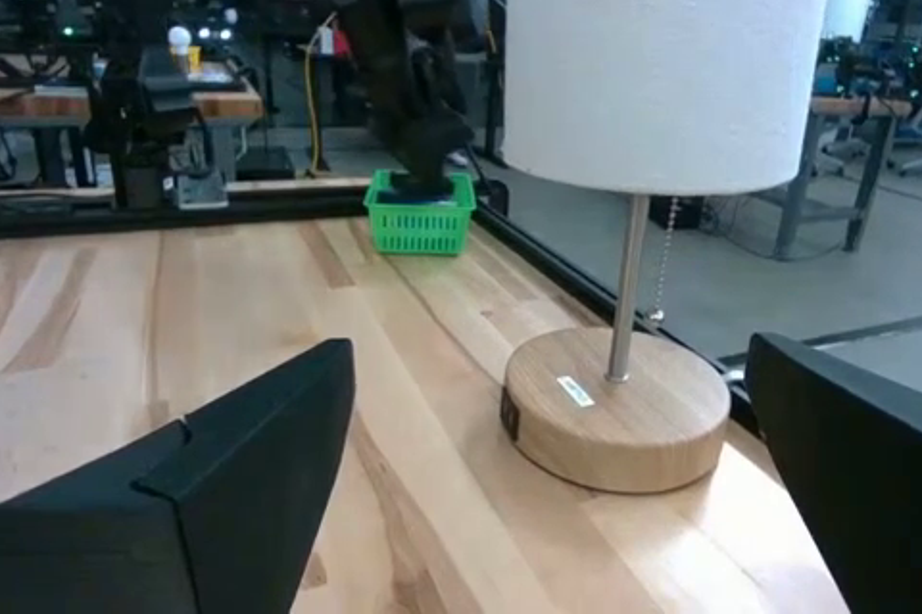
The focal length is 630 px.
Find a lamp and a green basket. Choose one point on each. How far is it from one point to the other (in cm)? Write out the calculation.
Lamp: pixel (667, 18), depth ≈ 25.1 cm
Green basket: pixel (415, 229), depth ≈ 64.1 cm
Gap in the image plane ≈ 16.8 cm
Depth gap = 64.1 - 25.1 = 39.0 cm
Straight-line distance = sqrt(gap in the image plane^2 + depth gap^2) = sqrt(16.8^2 + 39.0^2) = 42.5 cm
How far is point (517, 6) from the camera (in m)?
0.29
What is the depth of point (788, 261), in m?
3.25
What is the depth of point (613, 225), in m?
3.63
